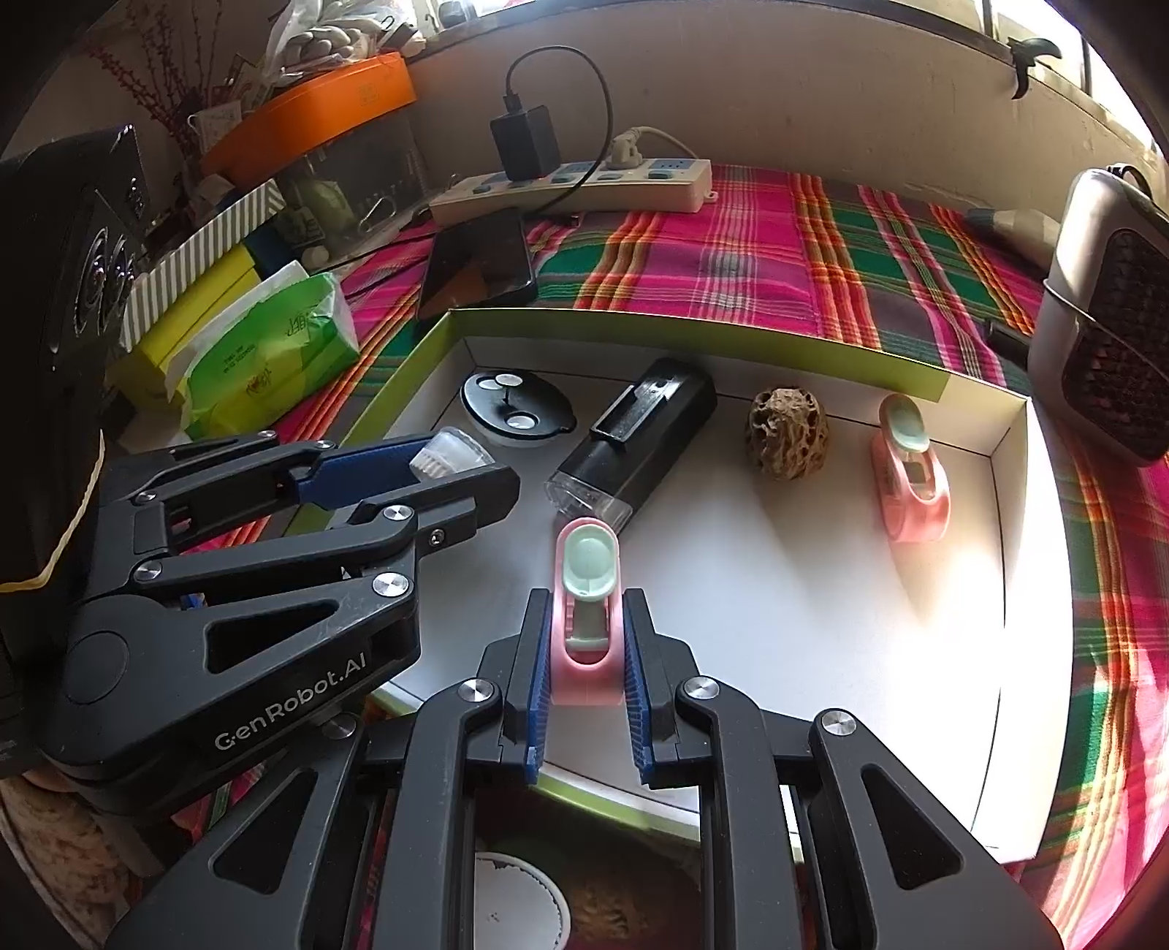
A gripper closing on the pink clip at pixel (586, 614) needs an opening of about 0.017 m.
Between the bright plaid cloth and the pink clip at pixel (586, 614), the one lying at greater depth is the bright plaid cloth.
